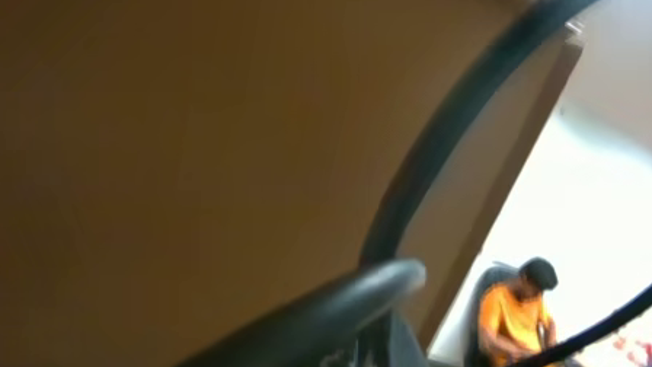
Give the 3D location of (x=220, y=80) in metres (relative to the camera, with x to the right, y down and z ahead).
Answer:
(-0.141, -0.139, 0.656)

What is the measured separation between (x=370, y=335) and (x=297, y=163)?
62.3cm

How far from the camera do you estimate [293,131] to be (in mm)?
690

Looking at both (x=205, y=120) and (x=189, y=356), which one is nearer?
(x=205, y=120)

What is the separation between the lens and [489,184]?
2.541 ft

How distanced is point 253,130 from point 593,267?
3.028 metres

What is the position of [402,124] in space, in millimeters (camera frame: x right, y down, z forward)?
(119, -91, 719)

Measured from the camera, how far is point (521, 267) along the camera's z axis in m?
2.754

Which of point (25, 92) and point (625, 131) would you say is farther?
point (625, 131)

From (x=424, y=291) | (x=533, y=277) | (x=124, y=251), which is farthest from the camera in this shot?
(x=533, y=277)

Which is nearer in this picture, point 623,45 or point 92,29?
point 92,29

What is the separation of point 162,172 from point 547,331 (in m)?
2.599

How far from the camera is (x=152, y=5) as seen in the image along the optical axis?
62.1 centimetres

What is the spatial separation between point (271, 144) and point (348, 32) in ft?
0.639

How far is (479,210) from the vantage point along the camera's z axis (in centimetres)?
78.2

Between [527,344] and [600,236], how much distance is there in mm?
1004

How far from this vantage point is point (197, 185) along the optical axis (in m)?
0.680

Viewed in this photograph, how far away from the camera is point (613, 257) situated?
2983 millimetres

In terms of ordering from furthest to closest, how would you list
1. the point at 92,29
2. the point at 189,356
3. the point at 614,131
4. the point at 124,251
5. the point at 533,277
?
the point at 614,131, the point at 533,277, the point at 189,356, the point at 124,251, the point at 92,29

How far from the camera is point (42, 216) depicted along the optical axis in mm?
652

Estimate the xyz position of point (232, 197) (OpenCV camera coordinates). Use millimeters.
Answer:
(-131, 19, 693)

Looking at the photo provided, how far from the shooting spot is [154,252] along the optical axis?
690 mm

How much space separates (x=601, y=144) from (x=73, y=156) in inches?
119.98
